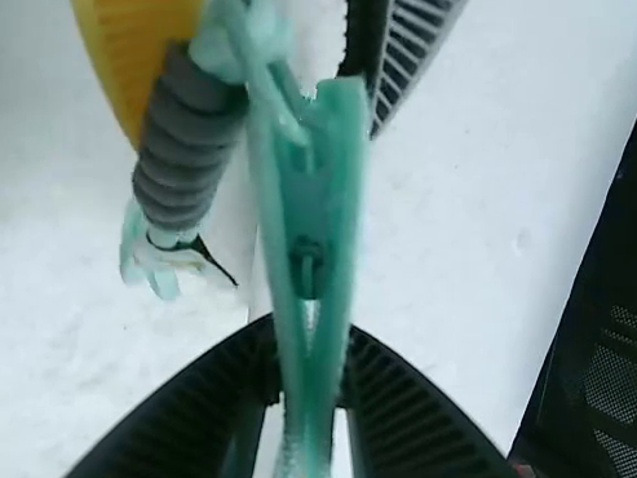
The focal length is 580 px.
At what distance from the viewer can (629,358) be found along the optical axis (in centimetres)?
59.2

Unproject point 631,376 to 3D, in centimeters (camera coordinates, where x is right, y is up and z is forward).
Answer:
(32.0, -14.1, 58.5)

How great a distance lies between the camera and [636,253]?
62.2 cm

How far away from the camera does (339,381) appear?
0.123 m

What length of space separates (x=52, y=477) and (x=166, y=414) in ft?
0.656

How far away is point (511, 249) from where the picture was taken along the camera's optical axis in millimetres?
448

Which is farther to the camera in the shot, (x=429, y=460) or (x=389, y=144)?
(x=389, y=144)

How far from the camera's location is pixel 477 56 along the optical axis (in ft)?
1.229

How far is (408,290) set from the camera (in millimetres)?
383

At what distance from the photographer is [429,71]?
35.1 cm

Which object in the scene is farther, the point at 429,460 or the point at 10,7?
the point at 10,7

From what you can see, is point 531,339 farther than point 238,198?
Yes

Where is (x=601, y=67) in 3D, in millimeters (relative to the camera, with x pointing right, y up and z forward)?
(225, 136, 467)

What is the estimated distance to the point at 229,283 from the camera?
11.66 inches

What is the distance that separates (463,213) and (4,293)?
11.14 inches

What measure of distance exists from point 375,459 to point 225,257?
0.675ft

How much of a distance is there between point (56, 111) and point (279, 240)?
6.13 inches

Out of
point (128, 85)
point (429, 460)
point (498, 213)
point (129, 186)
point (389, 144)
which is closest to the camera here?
point (429, 460)

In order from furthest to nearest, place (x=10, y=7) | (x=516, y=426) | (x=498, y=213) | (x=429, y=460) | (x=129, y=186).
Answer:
(x=516, y=426)
(x=498, y=213)
(x=129, y=186)
(x=10, y=7)
(x=429, y=460)

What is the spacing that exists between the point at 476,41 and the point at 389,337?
196 mm

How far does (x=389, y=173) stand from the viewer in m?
0.349

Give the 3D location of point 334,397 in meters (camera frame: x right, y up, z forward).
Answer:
(0.003, -0.034, 0.124)

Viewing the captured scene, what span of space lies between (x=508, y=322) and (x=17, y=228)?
0.369 meters
